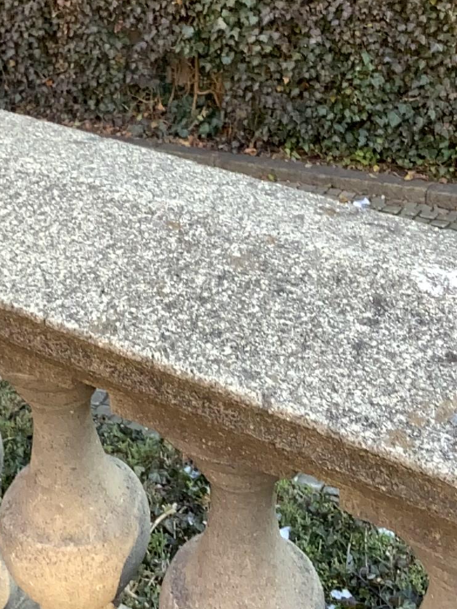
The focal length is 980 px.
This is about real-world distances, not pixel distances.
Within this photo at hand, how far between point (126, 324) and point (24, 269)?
0.42ft

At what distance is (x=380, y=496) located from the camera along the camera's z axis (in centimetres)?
83

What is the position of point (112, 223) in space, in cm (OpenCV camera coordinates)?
(-11, -8, 96)

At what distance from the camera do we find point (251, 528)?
1125mm

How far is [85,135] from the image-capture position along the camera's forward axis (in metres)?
1.14

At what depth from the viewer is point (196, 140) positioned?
120cm

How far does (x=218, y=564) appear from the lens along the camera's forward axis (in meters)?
1.15

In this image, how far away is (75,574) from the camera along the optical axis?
1.26 metres

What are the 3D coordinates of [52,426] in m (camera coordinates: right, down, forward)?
(-0.22, 0.15, 1.21)

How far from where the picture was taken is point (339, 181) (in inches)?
43.0

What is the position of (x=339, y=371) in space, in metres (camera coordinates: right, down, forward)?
(0.09, 0.05, 0.79)

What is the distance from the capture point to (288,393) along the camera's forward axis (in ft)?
2.55

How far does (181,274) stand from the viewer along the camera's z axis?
0.89 meters
